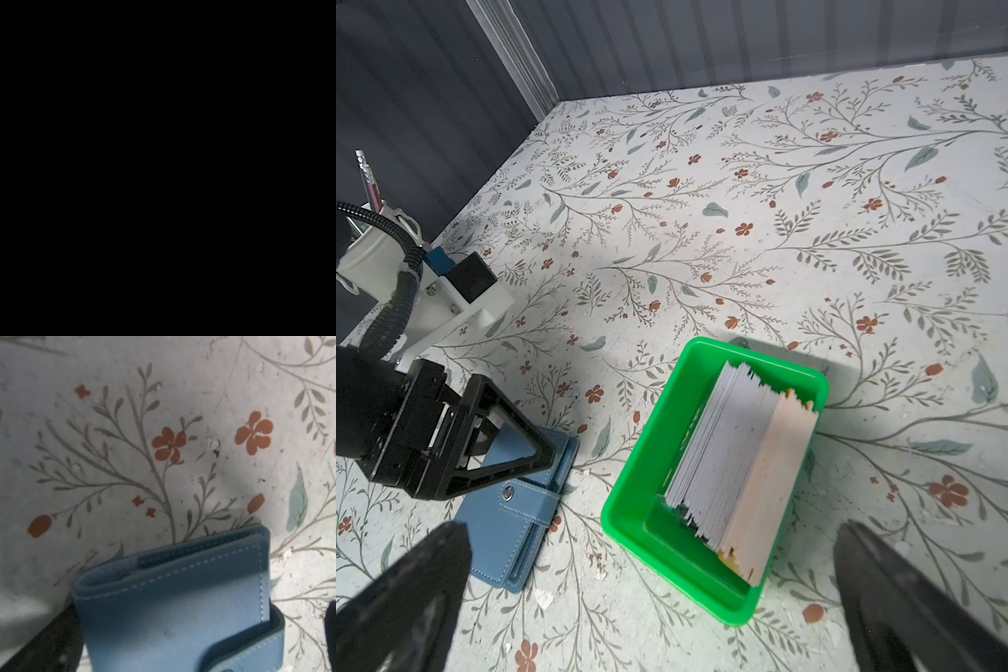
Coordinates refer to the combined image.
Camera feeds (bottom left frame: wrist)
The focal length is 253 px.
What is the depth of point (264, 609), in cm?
10.9
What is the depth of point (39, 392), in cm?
7.5
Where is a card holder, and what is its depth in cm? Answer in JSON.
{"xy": [175, 617], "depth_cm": 9.4}
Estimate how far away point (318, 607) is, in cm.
14.6
